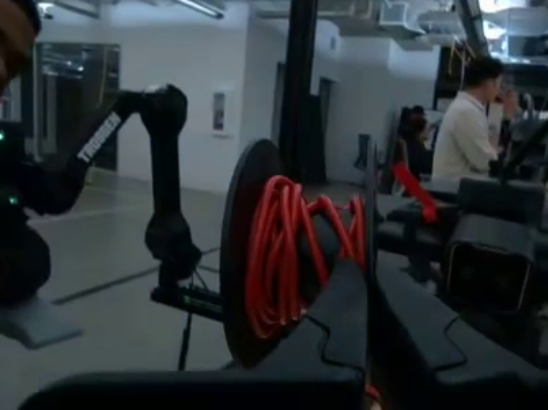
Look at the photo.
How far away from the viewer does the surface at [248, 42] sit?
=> Around 5.78 meters.
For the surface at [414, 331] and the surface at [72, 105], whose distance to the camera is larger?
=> The surface at [72, 105] is further away.
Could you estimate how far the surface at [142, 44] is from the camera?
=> The depth is 5.96 meters.
